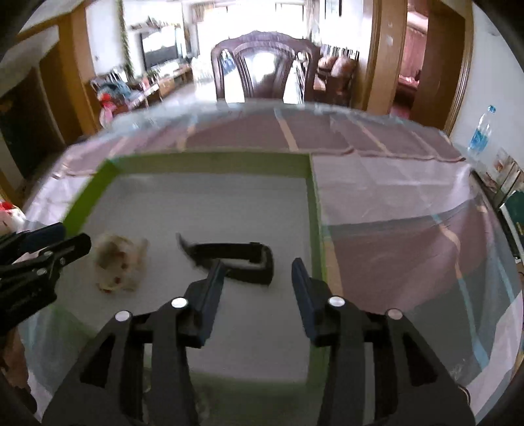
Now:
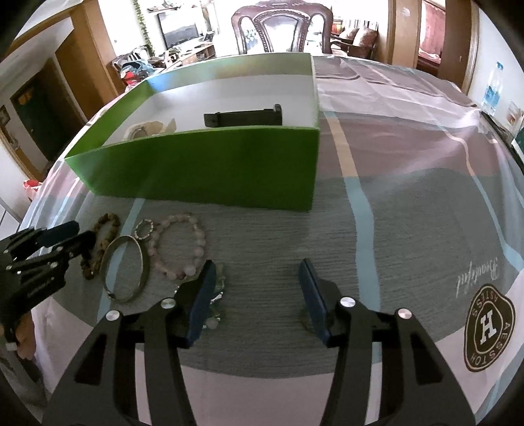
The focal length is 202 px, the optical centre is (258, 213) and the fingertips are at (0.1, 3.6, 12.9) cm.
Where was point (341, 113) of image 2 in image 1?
[335, 227]
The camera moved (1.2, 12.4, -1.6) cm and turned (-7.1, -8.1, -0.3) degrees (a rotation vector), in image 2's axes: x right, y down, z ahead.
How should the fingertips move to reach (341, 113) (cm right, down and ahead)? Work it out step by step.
In image 1: (335, 227)
Lens distortion: too large to triangulate
Depth by eye: about 23.0 cm
Right of the camera: about 11.0 cm
Down from the camera: about -13.4 cm
Offset = (right, down, depth) - fingertips = (11.0, -13.4, 23.0) - (0.1, 3.6, 12.9) = (10.9, -17.0, 10.1) cm
Between the fingers? no
